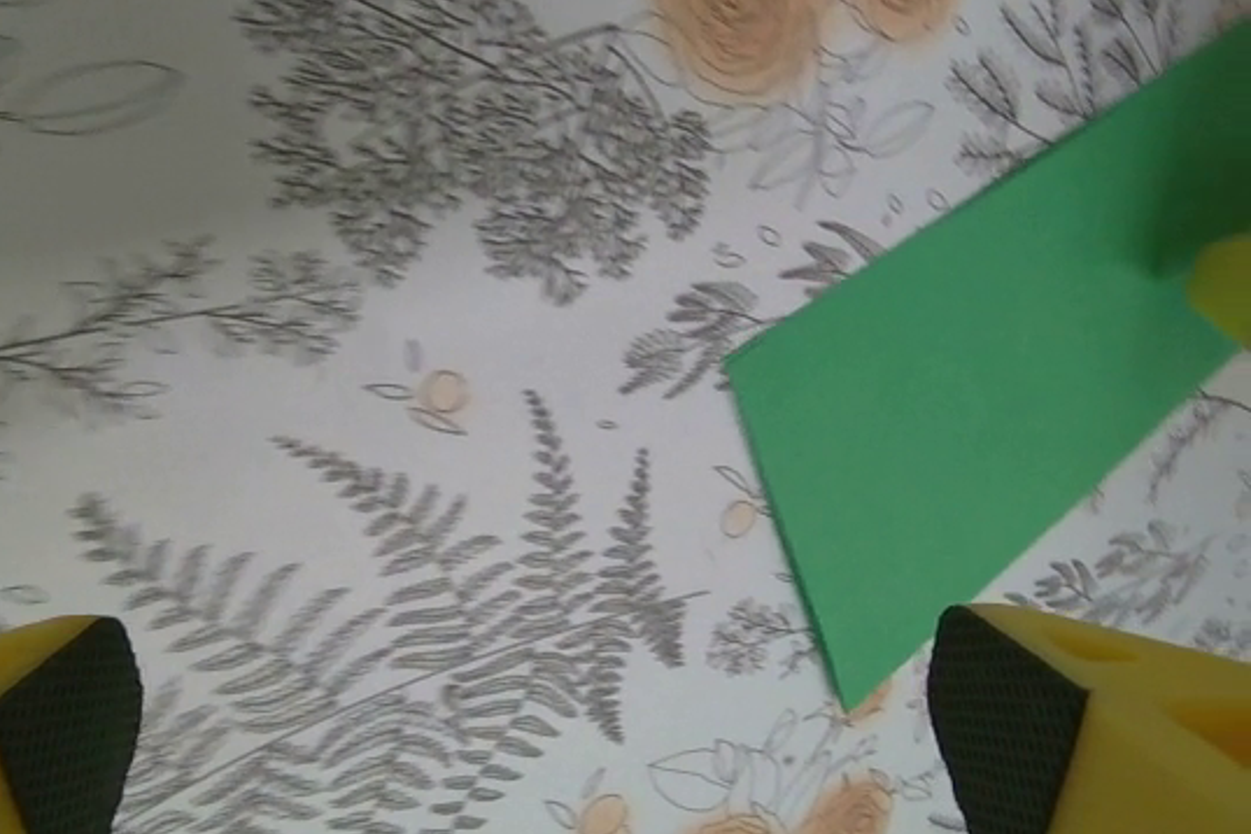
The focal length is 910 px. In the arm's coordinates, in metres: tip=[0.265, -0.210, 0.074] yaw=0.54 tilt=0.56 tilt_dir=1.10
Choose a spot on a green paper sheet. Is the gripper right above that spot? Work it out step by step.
Green paper sheet: at (933, 411)
Spot straight below the gripper: (352, 479)
Offset right in the picture ~ 0.136 m
Offset up in the picture ~ -0.008 m, ignoring height (the point only appears above the landing spot because of the viewpoint)
Picture right, in the arm's axes = (cos(yaw), sin(yaw)) = (cos(0.54), sin(0.54)) = (0.858, 0.514)
Picture up, in the arm's axes = (-sin(yaw), cos(yaw)) = (-0.514, 0.858)
Move = offset right * picture right + offset up * picture up = 0.136 * (0.858, 0.514) + (-0.008) * (-0.514, 0.858) = (0.121, 0.063) m
Target = tip + move = (0.265, -0.210) + (0.121, 0.063) = (0.386, -0.147) m
Length of the move = sqrt(0.121**2 + 0.063**2) = 0.136 m
Lined up (within 0.02 m)? 0.136 >= 0.02, so no
